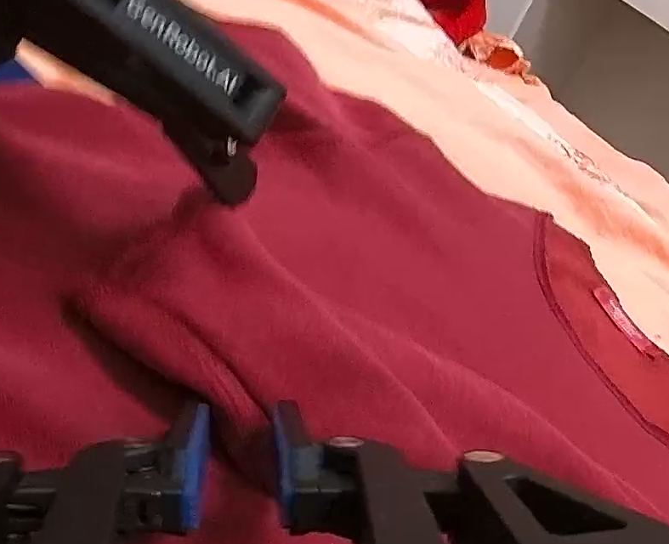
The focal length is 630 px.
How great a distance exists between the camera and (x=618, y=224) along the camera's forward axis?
48.6 centimetres

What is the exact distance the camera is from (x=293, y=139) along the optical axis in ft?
1.126

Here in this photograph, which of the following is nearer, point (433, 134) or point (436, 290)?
point (436, 290)

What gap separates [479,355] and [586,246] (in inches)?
6.63

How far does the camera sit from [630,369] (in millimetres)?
320

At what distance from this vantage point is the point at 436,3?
49.40 inches

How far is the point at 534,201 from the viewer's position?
0.447 meters

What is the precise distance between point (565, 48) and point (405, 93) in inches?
74.80

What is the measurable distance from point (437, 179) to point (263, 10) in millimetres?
253

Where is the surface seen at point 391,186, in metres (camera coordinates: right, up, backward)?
(0.031, 0.045, -0.334)

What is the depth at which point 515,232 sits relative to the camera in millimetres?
366

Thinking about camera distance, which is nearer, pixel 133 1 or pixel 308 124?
pixel 133 1

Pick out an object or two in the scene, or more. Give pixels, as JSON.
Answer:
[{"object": "folded sleeve ridge", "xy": [200, 342]}]

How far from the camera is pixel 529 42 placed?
1.937 metres

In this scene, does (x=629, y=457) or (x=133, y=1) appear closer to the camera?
(x=133, y=1)

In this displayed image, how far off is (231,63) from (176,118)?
0.98 inches

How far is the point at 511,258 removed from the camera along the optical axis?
1.128ft

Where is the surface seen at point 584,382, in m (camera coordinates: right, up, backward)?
(0.125, -0.054, -0.293)
